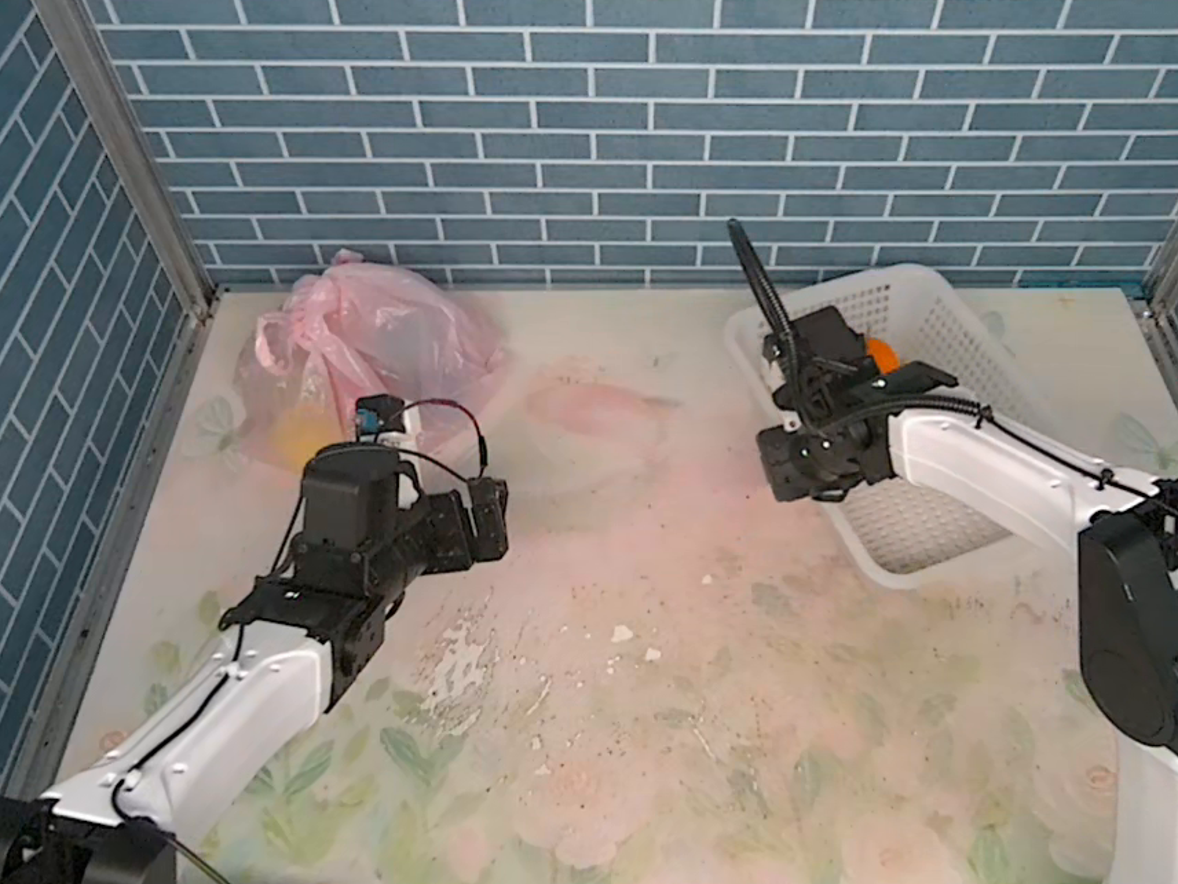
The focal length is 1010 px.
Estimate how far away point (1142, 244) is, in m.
1.242
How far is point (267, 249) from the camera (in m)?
1.234
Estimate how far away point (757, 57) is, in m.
1.038
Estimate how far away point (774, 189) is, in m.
1.167
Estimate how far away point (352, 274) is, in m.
1.046
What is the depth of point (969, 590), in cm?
98.2
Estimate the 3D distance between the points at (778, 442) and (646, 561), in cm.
20.3
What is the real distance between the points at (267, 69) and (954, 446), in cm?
79.4
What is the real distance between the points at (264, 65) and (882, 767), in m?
0.902
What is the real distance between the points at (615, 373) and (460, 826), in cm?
50.8
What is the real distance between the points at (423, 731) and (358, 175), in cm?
61.0
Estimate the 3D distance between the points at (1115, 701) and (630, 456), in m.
0.610
